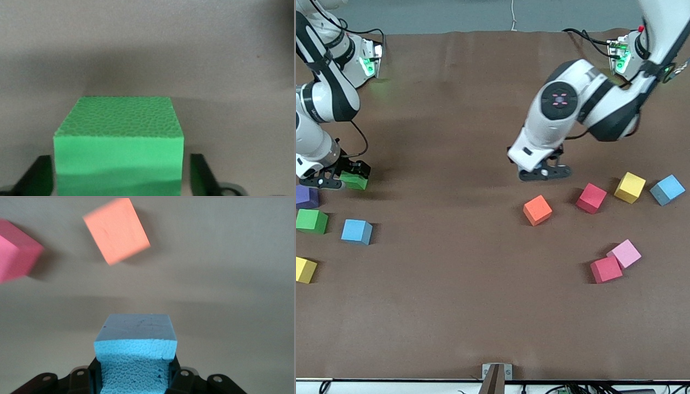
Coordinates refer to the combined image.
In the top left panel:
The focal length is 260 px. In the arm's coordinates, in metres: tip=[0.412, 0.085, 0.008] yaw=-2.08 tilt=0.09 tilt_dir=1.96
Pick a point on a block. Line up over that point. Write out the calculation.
Block: at (117, 160)
Going straight down, the gripper lands at: (121, 161)
Offset right in the image ≈ 0.004 m
Offset up in the image ≈ 0.027 m
Image right, in the arm's axes = (cos(yaw), sin(yaw)) = (cos(-2.08), sin(-2.08)) = (-0.487, -0.873)
Image up, in the arm's axes = (-sin(yaw), cos(yaw)) = (0.873, -0.487)
Move = offset right × image right + offset up × image up = 0.004 × (-0.487, -0.873) + 0.027 × (0.873, -0.487) = (0.022, -0.017) m
Goal = tip + move = (0.412, 0.085) + (0.022, -0.017) = (0.434, 0.068) m
Length of the move = √(0.022² + (-0.017)²) = 0.028 m
Lined up before the move (within 0.02 m)? 0.028 ≥ 0.02, so no
